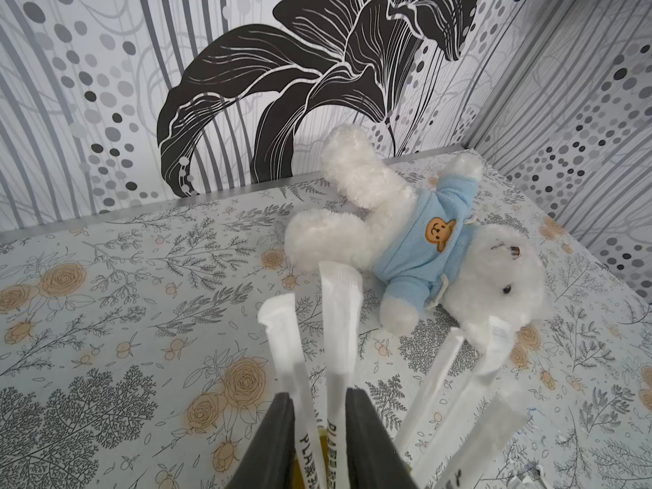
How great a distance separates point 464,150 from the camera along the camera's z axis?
0.643 meters

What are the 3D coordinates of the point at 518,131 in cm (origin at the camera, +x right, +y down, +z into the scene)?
(41.8, -23.2, 61.7)

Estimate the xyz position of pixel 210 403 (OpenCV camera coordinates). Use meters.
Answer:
(-0.107, 0.138, 0.251)

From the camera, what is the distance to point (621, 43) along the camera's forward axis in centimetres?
47.0

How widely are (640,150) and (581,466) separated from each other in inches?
19.13

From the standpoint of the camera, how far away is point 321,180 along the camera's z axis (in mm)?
465

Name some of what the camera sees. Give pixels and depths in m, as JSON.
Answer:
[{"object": "teddy", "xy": [419, 250], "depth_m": 0.318}]

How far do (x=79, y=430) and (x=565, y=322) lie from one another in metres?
0.584

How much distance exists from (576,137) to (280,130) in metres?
0.563

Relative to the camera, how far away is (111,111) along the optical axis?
11.46 inches

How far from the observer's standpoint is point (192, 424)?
23.9cm

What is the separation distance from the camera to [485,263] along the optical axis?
295mm

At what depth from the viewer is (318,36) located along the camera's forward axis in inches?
13.72

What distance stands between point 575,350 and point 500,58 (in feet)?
1.653

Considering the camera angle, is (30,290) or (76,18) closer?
(76,18)

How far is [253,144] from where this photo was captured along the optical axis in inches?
15.92

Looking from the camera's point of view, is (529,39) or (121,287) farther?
(529,39)

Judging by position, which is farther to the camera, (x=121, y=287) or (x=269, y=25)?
(x=269, y=25)
